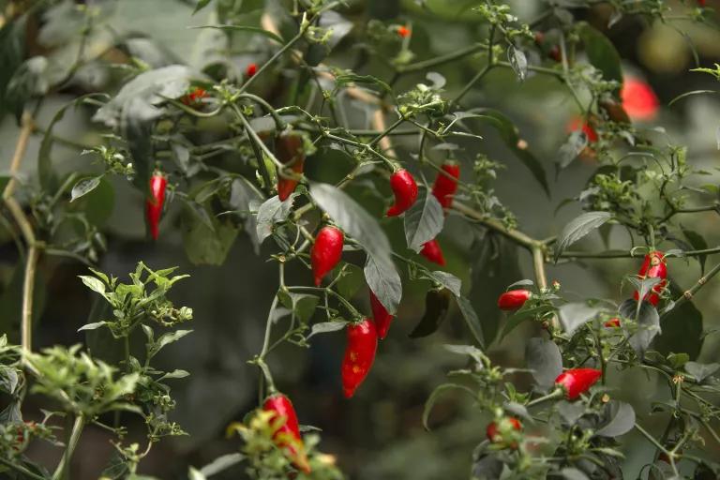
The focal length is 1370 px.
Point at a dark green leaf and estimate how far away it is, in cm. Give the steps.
Location: (423, 220)
Edge pixels: (413, 249), (431, 194)
Size in pixels = sqrt((431 - 413)^2 + (249 - 194)^2) = 58 px
Actual size: about 2.7 cm
Depth = focal length * actual size / size in pixels = 1370 * 2.7 / 58 = 63.8 cm
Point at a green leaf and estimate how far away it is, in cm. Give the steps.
Location: (366, 239)
Edge pixels: (327, 184), (399, 303)
Size in pixels = sqrt((399 - 327)^2 + (303 - 184)^2) = 139 px
Actual size: about 5.1 cm
Depth = focal length * actual size / size in pixels = 1370 * 5.1 / 139 = 50.3 cm
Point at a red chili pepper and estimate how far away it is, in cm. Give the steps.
Location: (358, 355)
Edge pixels: (347, 397), (367, 319)
Size in pixels = sqrt((367 - 347)^2 + (397 - 319)^2) = 81 px
Actual size: about 3.7 cm
Depth = focal length * actual size / size in pixels = 1370 * 3.7 / 81 = 62.6 cm
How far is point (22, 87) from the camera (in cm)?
79.6
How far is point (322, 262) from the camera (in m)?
0.590
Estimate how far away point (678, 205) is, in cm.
69.1
